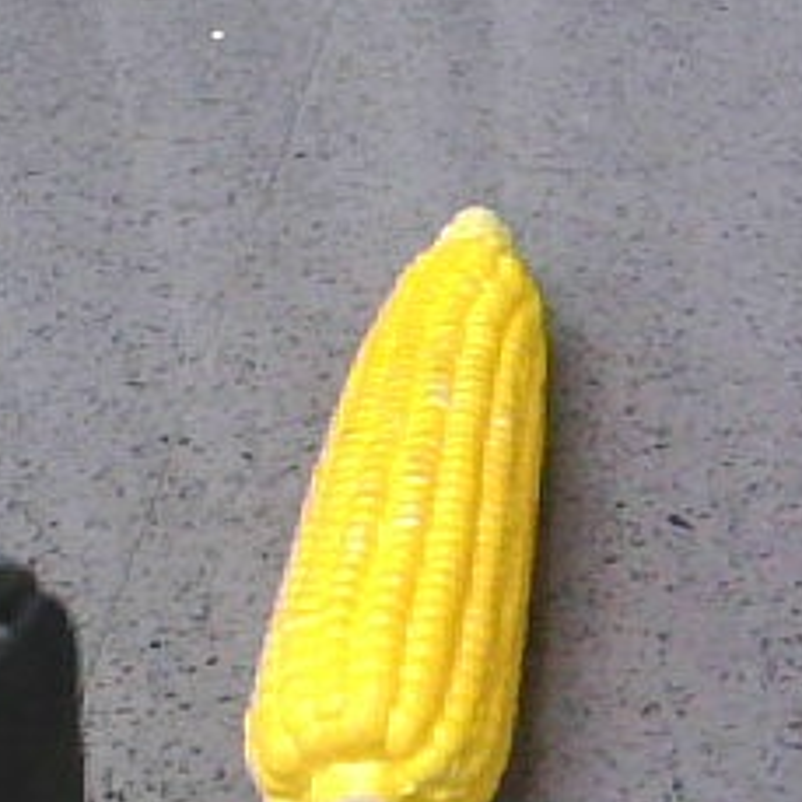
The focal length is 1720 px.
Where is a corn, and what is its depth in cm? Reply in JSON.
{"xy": [379, 726], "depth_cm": 29.9}
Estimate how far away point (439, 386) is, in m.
0.365
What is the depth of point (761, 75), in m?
0.558
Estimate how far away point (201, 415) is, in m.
0.430
